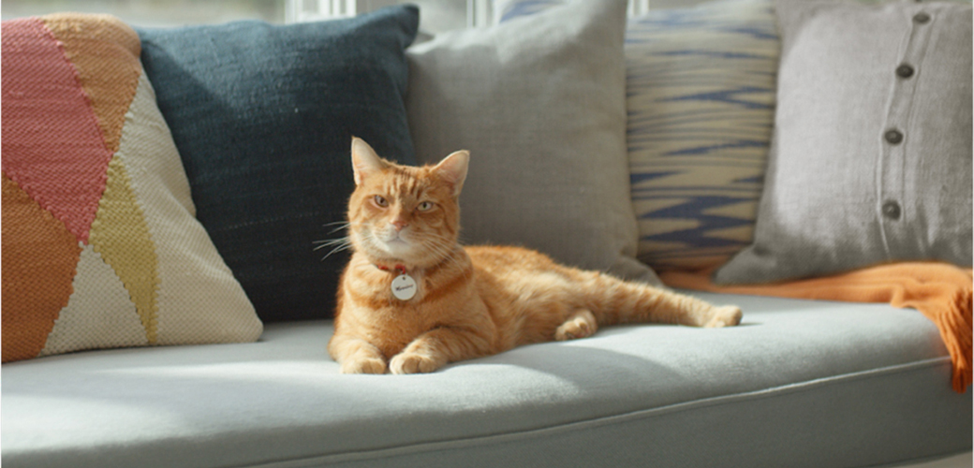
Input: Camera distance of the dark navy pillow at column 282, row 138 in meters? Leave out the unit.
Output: 1.34
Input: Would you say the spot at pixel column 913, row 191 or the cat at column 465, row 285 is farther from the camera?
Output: spot at pixel column 913, row 191
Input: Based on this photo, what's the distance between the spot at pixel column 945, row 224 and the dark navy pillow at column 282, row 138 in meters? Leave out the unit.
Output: 1.00
